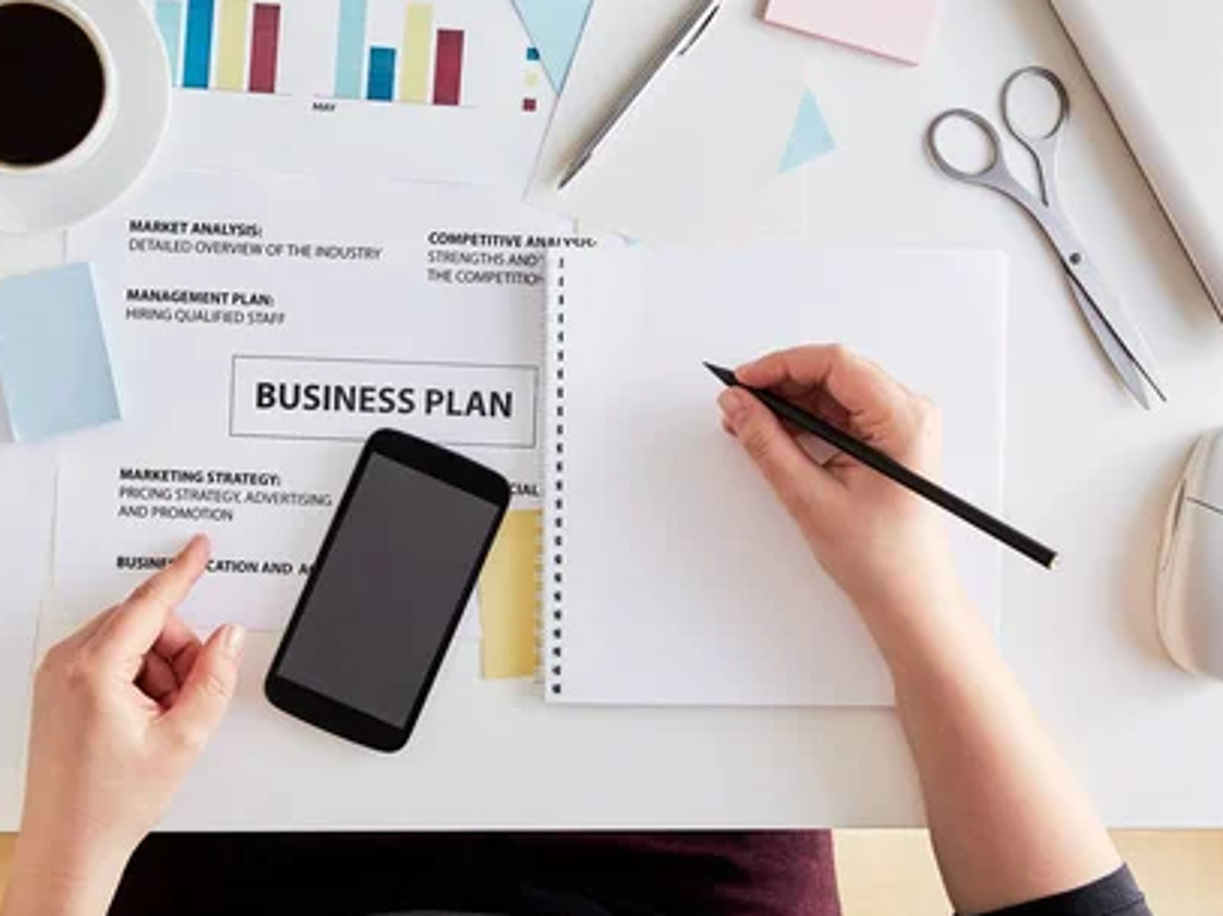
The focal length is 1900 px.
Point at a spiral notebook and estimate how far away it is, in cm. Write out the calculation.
Position in the image: (691, 486)
Opposite edges: (576, 697), (902, 251)
Span in the image = √((902 − 576)² + (697 − 251)²) = 552 px
True span ≈ 24.5 cm
Depth = focal length × true span / span in the image = 1900 × 24.5 / 552 = 84.3 cm
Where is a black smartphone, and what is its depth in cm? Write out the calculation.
Position in the image: (387, 592)
Opposite edges: (326, 730), (447, 450)
Span in the image = √((447 − 326)² + (730 − 450)²) = 305 px
True span ≈ 13.3 cm
Depth = focal length × true span / span in the image = 1900 × 13.3 / 305 = 82.9 cm
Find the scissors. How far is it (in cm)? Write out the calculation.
Position in the image: (1055, 224)
Opposite edges: (1004, 82), (1152, 408)
Span in the image = √((1152 − 1004)² + (408 − 82)²) = 358 px
True span ≈ 16.2 cm
Depth = focal length × true span / span in the image = 1900 × 16.2 / 358 = 86.0 cm
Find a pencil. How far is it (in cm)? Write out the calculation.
Position in the image: (896, 471)
Opposite edges: (703, 363), (1058, 558)
Span in the image = √((1058 − 703)² + (558 − 363)²) = 405 px
True span ≈ 17.3 cm
Depth = focal length × true span / span in the image = 1900 × 17.3 / 405 = 81.2 cm
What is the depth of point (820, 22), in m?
0.854
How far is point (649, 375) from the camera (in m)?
0.846
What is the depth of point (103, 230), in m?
0.834
